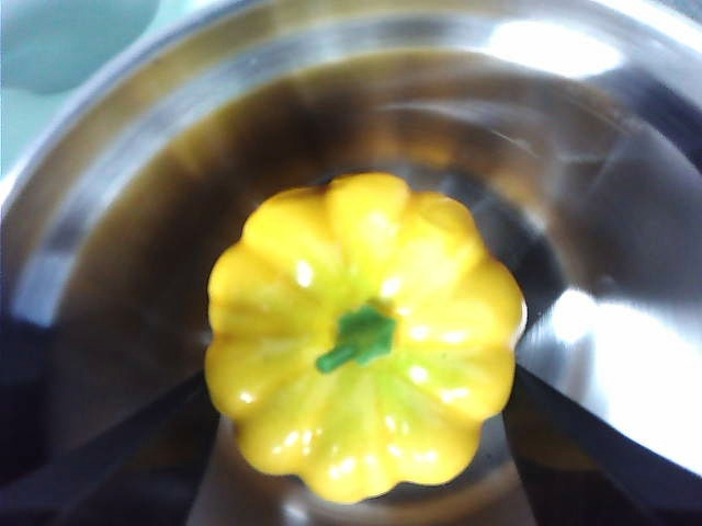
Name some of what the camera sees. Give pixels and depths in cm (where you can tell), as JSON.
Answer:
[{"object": "pumpkin", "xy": [364, 334], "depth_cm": 10.3}, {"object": "steamer", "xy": [330, 110]}]

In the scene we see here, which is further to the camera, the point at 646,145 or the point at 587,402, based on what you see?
the point at 587,402

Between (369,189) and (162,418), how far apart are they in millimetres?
61

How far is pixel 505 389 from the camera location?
4.18 inches

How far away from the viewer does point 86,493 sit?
7.1 cm

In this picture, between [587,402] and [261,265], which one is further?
[587,402]

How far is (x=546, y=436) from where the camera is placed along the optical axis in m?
0.09

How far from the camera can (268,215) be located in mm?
107

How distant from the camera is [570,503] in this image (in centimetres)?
8.7

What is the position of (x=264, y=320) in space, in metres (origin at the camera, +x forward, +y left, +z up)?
(0.106, 0.020, -0.013)

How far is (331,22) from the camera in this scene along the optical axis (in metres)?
0.09

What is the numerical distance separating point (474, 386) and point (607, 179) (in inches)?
2.25

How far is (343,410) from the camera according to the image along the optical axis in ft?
0.34

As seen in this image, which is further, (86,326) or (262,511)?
(262,511)

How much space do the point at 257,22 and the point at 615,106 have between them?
7.3cm

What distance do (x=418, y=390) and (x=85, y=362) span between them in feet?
0.22

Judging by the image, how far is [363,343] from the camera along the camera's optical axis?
103mm

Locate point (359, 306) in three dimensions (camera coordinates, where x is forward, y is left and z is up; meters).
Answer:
(0.105, 0.000, -0.010)
